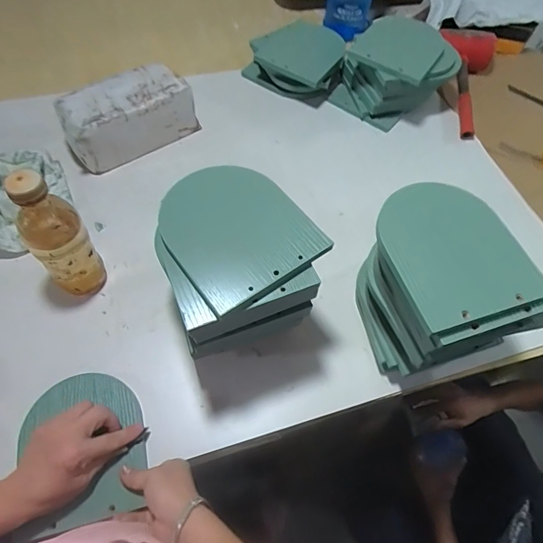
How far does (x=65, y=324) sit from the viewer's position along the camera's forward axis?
57.6cm

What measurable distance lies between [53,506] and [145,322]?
239 mm

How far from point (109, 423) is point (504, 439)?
1.00 meters

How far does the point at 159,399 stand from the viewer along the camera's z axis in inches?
20.74

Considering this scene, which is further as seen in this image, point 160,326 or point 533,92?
point 533,92

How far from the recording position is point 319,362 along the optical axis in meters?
0.55

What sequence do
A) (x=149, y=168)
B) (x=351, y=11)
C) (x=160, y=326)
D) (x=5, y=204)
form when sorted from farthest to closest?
(x=351, y=11), (x=149, y=168), (x=5, y=204), (x=160, y=326)

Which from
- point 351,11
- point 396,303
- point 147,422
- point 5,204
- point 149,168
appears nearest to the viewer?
point 396,303

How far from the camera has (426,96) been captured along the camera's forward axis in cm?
82.6

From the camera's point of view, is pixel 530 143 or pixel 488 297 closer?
pixel 488 297

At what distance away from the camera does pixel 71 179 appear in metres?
0.71

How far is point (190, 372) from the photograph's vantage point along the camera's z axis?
1.777ft

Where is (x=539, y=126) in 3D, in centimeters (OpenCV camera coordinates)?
(61.1, -33.1, 89.5)

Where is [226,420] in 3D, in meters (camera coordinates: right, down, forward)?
(-0.060, 0.198, 0.522)

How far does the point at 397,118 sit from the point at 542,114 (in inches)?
14.49

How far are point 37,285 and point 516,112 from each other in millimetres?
1062

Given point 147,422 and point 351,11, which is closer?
point 147,422

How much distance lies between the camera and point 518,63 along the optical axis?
92.1 cm

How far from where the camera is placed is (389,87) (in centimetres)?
73.1

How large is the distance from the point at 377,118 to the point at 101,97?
52.9 centimetres

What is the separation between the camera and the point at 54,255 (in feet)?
1.64

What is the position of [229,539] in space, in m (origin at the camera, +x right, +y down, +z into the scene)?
(-0.040, 0.255, 0.373)

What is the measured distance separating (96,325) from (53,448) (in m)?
0.19
